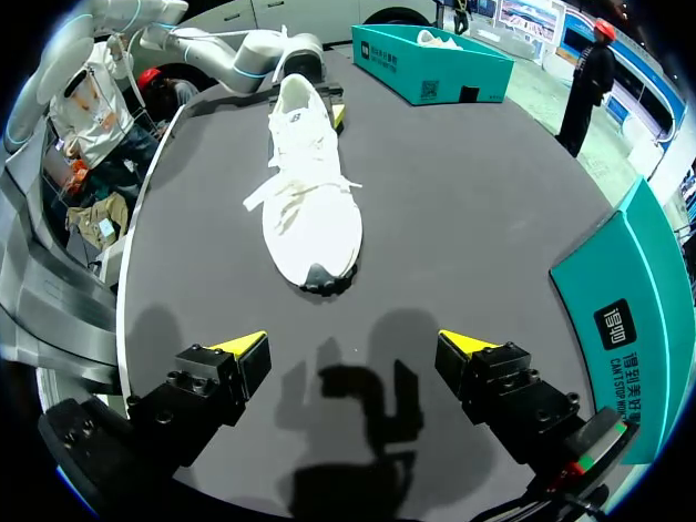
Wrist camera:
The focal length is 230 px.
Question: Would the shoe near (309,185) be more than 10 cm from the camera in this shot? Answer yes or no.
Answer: Yes.

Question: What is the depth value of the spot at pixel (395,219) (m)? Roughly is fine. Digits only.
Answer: 0.27

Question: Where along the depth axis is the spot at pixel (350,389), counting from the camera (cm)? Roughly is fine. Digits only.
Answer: 20

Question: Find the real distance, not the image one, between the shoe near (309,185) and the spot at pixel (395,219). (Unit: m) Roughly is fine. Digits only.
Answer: 0.11

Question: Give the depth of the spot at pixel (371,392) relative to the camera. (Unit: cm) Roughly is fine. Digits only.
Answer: 20

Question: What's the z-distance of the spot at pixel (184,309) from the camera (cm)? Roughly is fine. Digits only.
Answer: 24

